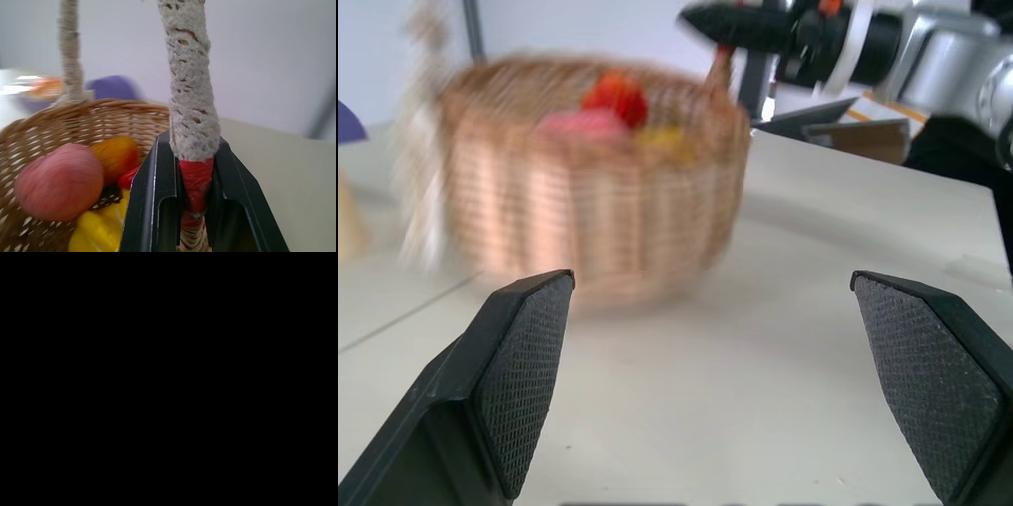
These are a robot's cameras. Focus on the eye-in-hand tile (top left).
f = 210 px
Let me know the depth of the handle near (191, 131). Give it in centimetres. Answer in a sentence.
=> The range from the camera to the handle near (191, 131) is 6.2 centimetres.
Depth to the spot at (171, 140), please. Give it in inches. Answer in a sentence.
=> The camera sees the spot at (171, 140) at a depth of 2.6 inches.
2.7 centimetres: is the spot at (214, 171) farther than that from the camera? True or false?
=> true
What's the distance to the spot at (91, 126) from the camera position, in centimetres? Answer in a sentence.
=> The range from the camera to the spot at (91, 126) is 24.0 centimetres.
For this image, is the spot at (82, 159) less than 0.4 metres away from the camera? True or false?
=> true
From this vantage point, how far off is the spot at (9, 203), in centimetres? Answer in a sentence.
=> The range from the camera to the spot at (9, 203) is 17.7 centimetres.
